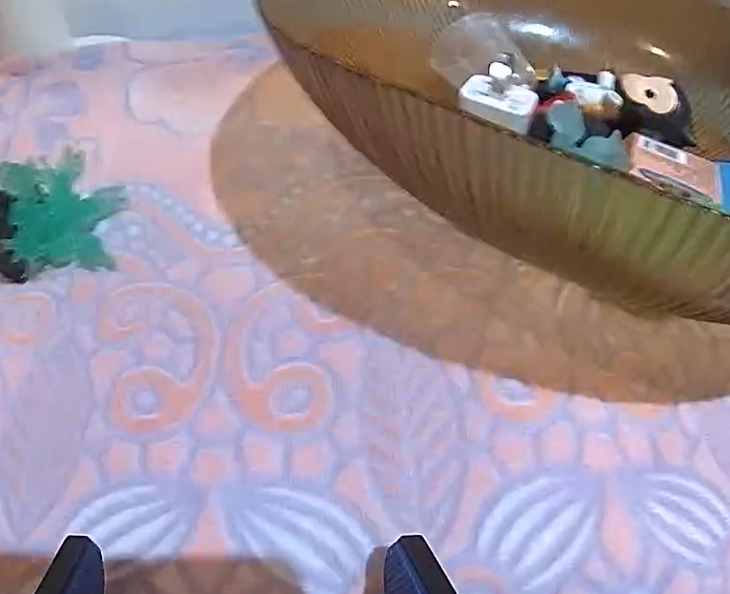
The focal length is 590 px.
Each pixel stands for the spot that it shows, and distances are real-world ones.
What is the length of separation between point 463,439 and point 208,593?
7.0cm

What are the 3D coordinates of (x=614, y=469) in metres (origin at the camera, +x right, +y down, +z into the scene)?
(0.064, 0.040, 0.134)

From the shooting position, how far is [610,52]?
281 mm

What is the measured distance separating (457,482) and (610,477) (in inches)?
1.58

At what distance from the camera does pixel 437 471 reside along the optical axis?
0.134 metres

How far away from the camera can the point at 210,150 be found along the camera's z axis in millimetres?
236

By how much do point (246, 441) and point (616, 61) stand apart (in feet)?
0.902

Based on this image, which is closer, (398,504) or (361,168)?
(398,504)

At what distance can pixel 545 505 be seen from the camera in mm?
128

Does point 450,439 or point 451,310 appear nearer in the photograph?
point 450,439

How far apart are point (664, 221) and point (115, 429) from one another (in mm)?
137

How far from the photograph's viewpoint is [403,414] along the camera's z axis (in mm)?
145

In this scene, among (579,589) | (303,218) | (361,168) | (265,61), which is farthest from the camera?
(265,61)

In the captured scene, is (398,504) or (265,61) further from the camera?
(265,61)

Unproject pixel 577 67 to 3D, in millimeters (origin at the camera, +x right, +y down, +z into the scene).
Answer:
(114, -121, 277)

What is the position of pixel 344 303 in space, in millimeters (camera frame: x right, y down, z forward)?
(-6, 2, 172)

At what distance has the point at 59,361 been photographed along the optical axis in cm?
15.5

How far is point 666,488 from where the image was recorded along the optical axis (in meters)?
0.131

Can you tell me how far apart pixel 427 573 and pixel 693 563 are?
7.5cm

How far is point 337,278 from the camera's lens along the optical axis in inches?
7.09

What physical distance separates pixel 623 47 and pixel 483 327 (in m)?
0.220

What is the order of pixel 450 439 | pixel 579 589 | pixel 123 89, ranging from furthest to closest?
1. pixel 123 89
2. pixel 450 439
3. pixel 579 589

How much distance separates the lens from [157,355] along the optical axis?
157 millimetres
